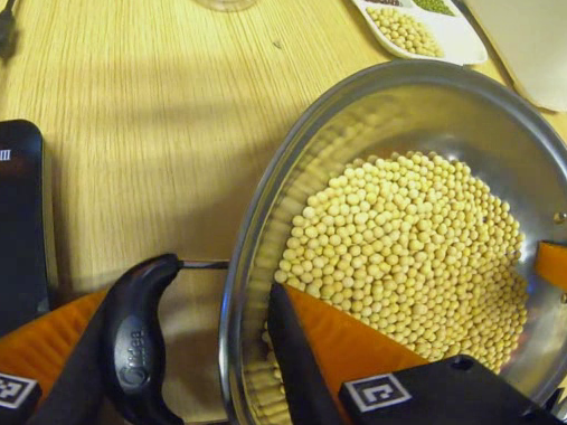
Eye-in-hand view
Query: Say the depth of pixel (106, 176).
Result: About 0.152 meters from the camera.
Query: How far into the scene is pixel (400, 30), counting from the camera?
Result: The camera is 0.228 meters from pixel (400, 30).
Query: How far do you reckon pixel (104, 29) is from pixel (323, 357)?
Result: Best guess: 0.225 meters.
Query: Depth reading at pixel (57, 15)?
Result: It's 0.163 meters away.
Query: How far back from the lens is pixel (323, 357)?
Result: Maybe 0.102 meters.
